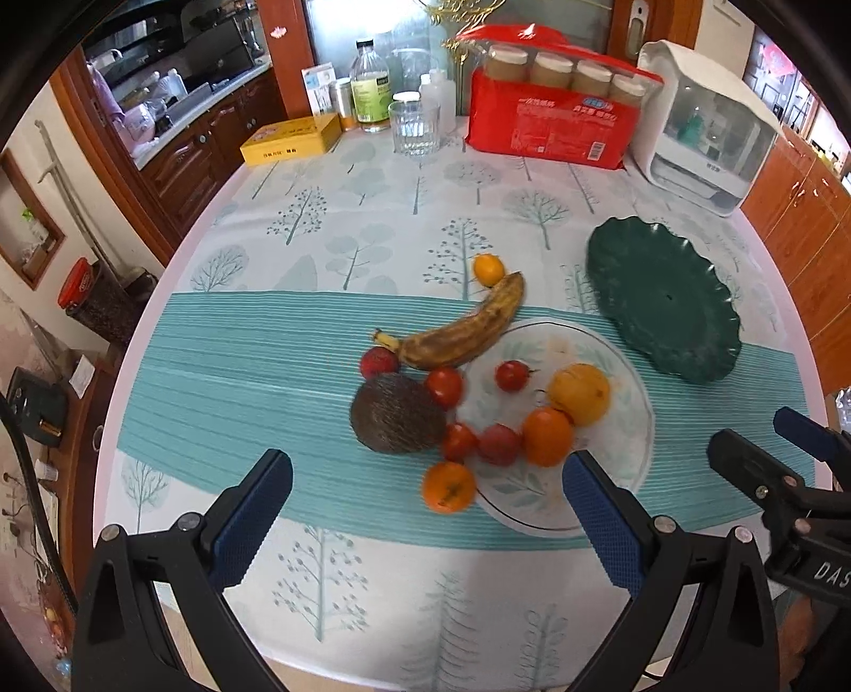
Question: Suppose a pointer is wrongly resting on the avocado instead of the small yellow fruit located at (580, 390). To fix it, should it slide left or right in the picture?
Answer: Right

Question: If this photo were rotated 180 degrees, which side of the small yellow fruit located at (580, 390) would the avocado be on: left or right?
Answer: Right

